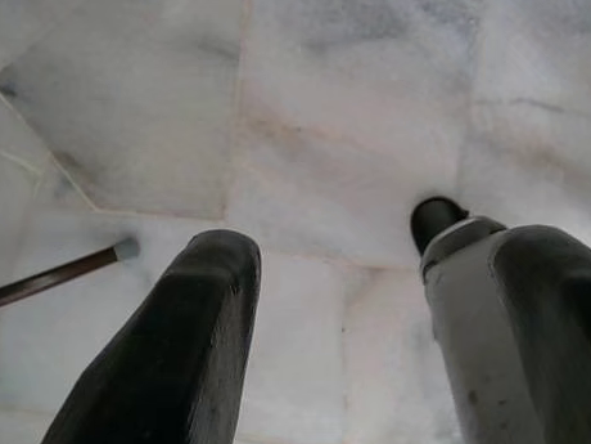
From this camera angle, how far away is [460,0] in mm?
567

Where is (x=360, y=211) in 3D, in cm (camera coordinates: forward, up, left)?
(61.8, 1.1, -7.8)

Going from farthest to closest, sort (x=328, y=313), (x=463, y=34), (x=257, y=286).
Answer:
(x=328, y=313)
(x=463, y=34)
(x=257, y=286)

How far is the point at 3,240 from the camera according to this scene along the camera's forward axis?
71.5 centimetres

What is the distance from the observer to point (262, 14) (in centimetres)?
61.3

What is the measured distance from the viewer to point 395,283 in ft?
2.03

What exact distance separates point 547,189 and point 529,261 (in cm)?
54.6

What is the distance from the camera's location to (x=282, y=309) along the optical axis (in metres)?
0.65

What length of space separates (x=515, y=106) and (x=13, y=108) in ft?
1.99

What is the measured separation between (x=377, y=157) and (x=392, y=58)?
11.3cm

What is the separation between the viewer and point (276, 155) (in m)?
0.63

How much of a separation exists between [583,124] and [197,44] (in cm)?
45.3

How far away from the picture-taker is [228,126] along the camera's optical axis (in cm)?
63.8

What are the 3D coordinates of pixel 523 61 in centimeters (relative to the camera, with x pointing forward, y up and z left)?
(56.1, 17.8, -25.3)

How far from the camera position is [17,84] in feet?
2.24

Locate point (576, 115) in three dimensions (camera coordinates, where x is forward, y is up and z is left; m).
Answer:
(0.557, 0.119, -0.313)

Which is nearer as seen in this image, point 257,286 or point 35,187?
point 257,286

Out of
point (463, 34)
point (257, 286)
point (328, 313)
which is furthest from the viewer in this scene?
point (328, 313)

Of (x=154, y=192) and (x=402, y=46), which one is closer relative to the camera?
(x=402, y=46)

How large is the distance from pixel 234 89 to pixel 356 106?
0.479ft

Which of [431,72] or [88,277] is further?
[88,277]

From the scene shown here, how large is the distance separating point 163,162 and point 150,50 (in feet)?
0.44

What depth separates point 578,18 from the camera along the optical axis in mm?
545
